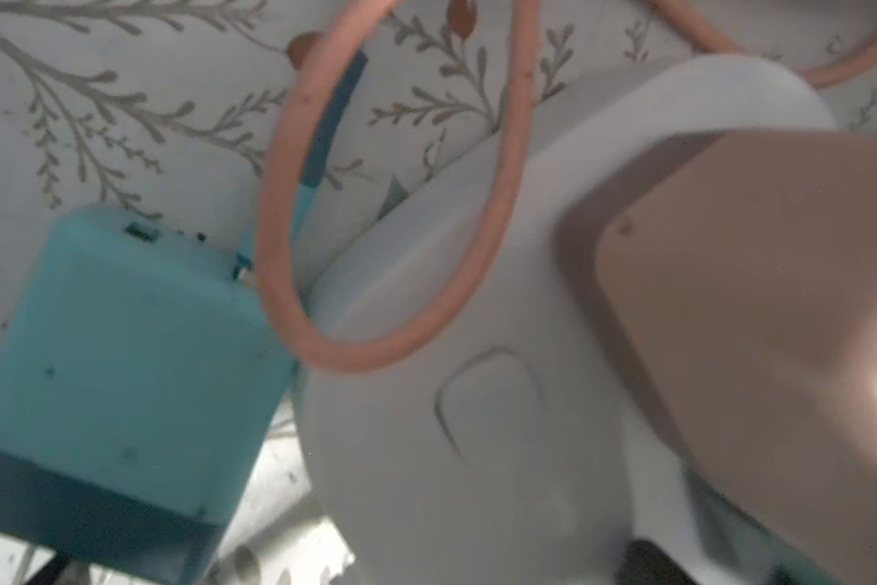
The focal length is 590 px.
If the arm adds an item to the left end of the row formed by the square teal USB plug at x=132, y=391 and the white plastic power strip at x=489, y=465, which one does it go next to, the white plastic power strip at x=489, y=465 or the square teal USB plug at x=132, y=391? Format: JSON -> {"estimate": "the square teal USB plug"}
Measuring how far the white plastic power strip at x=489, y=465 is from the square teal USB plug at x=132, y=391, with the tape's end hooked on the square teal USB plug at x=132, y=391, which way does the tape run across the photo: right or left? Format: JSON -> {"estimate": "right"}
